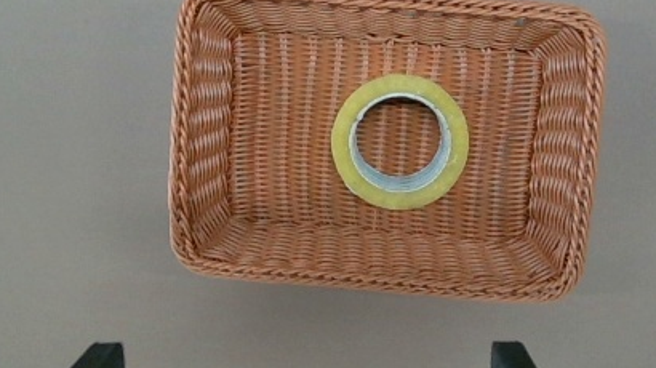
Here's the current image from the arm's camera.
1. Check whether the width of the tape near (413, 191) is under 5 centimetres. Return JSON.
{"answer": false}
